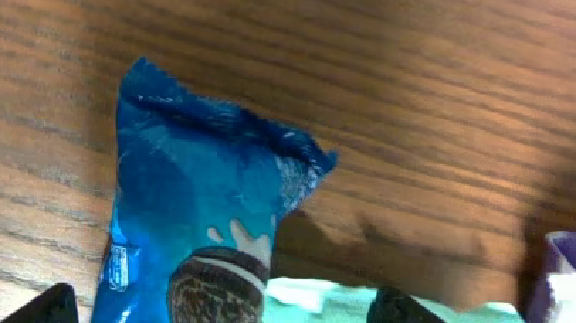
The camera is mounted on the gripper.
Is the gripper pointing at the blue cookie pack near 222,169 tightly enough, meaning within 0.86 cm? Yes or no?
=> No
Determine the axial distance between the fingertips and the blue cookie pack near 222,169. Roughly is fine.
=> Roughly 3 cm
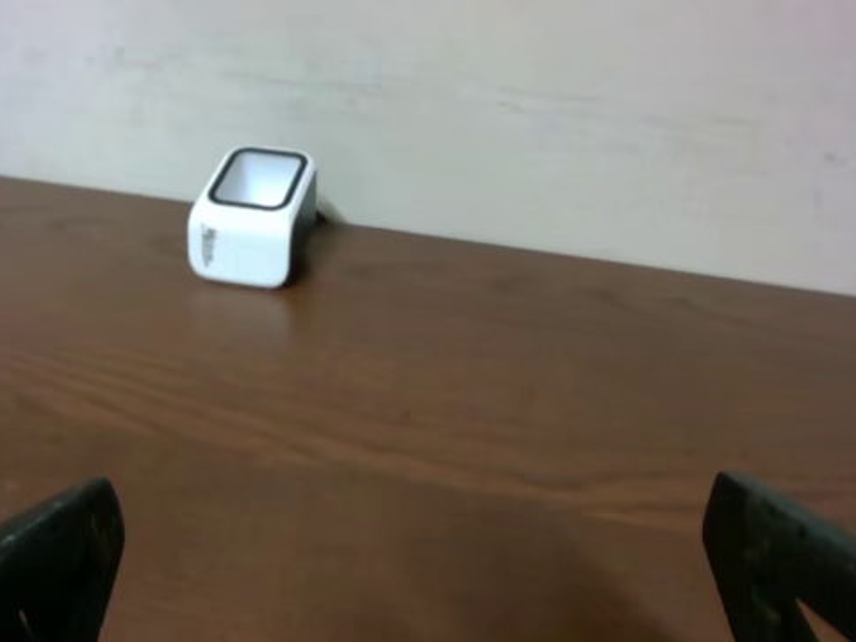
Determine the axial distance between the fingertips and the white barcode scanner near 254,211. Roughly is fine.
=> Roughly 38 cm
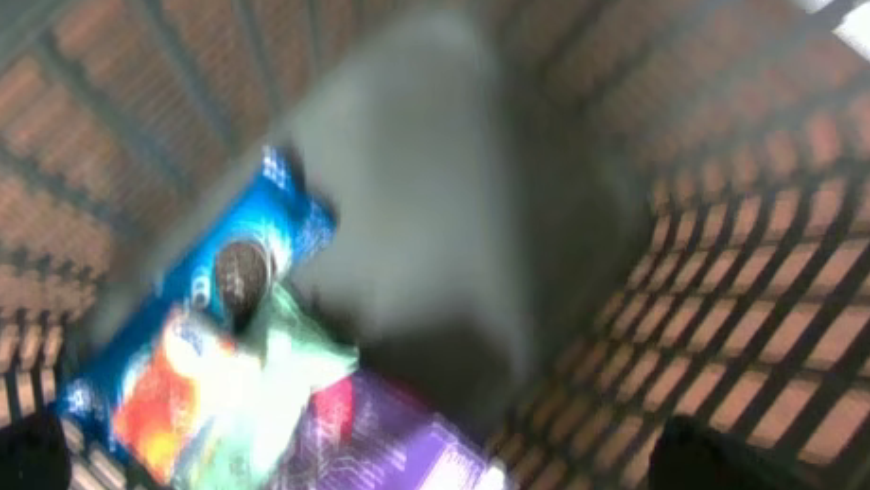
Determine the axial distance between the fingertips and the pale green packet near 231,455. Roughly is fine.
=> Roughly 17 cm
